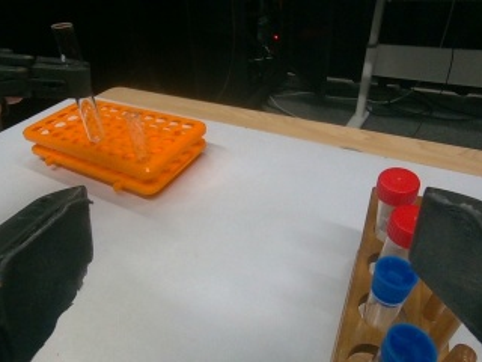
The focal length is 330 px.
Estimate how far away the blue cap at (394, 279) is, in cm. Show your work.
Real size ≈ 2.0 cm
Opposite edges: (389, 304), (399, 258)
Size in the image = √((399 - 389)² + (304 - 258)²) = 47 px
Depth = focal length × real size / size in the image = 330 × 2.0 / 47 = 14.0 cm
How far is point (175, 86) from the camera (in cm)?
175.7
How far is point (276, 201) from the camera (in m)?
0.367
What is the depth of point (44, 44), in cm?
126.5
